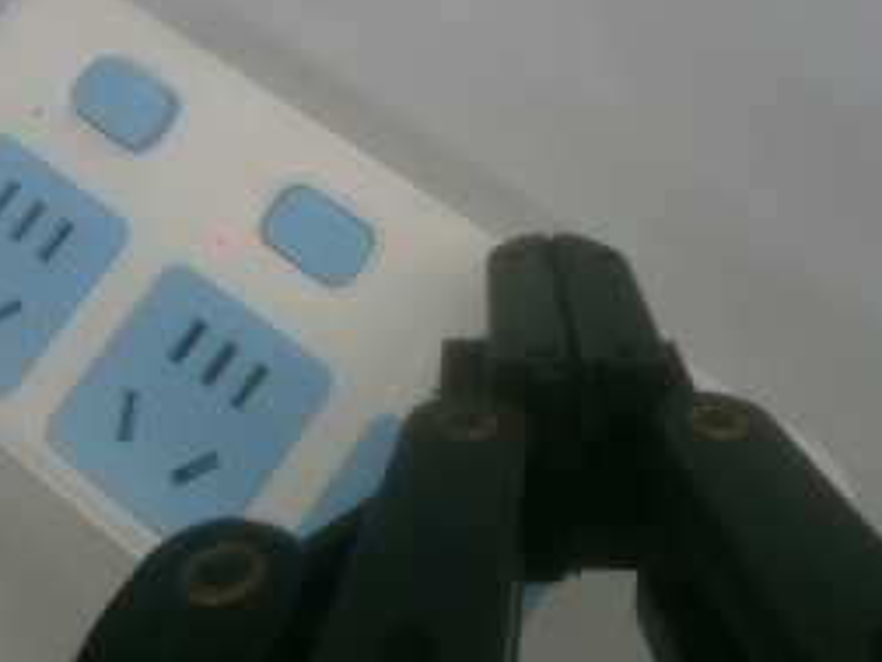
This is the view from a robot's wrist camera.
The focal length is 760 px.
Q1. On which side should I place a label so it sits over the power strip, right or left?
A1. Left

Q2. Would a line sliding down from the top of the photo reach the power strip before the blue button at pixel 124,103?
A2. No

